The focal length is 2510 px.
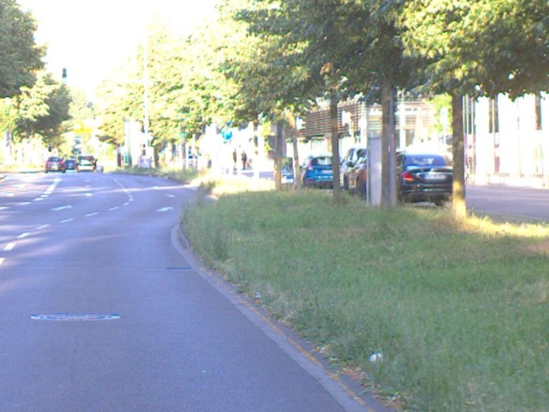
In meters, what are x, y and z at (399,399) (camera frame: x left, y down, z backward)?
(-0.78, 1.20, -15.80)

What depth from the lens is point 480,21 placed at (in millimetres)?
33258

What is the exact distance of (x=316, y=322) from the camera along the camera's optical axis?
2233 cm

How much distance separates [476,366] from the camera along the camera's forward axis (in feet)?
52.5

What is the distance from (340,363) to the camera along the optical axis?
1911 cm

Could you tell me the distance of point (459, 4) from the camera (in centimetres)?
3116

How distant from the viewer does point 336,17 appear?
4151cm

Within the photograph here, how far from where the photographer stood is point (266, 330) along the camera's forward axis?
23.5m

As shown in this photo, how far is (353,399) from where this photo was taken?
16551 millimetres

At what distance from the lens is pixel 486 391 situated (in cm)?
1495
